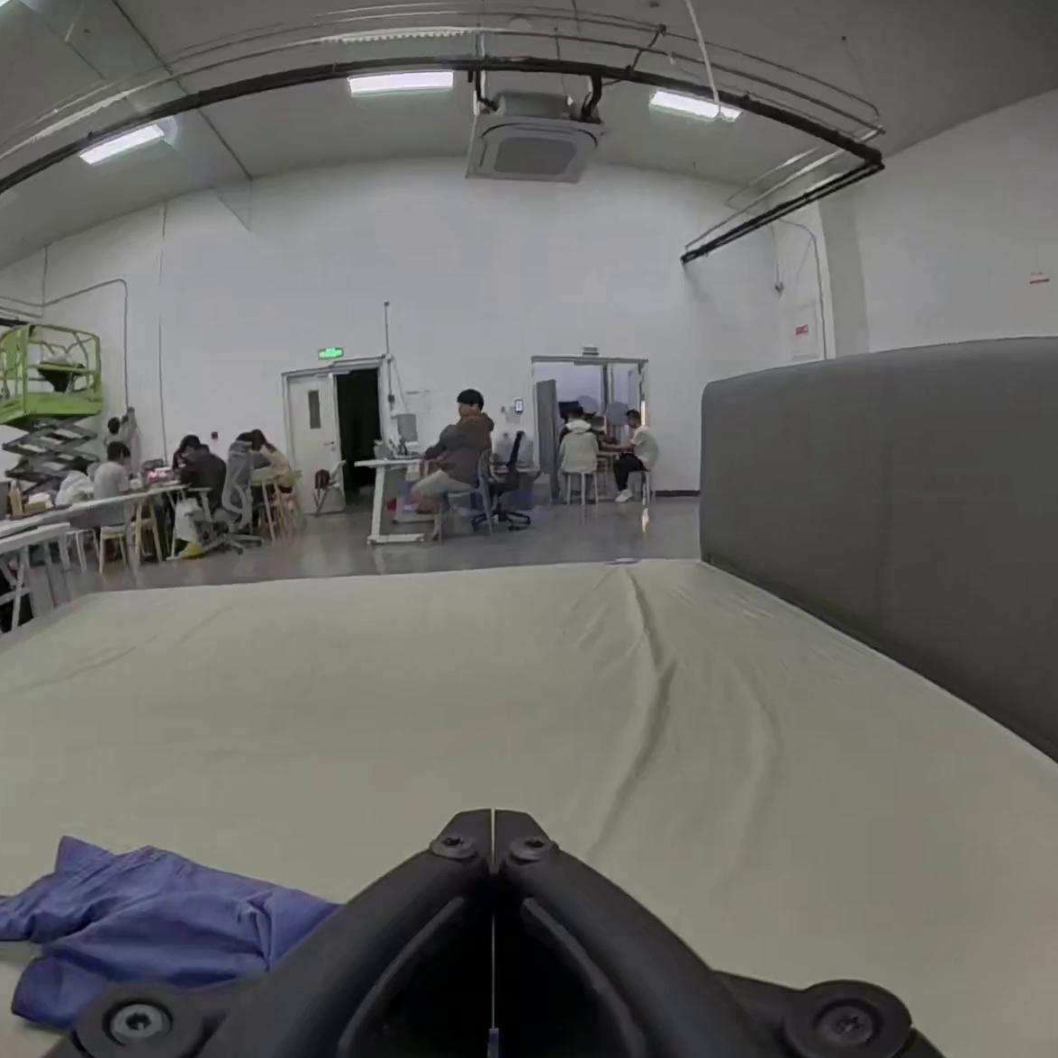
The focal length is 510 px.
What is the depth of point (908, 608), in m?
0.626
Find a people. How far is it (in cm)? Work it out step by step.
Location: (457, 454)
Endpoints: (433, 506), (480, 393)
Span in the image = sqrt((480 - 433)^2 + (506 - 393)^2) = 122 px
Actual span: about 109.8 cm
Depth = focal length * actual span / span in the image = 510 * 109.8 / 122 = 459.0 cm
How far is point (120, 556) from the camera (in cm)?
460.9
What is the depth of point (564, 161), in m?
3.207
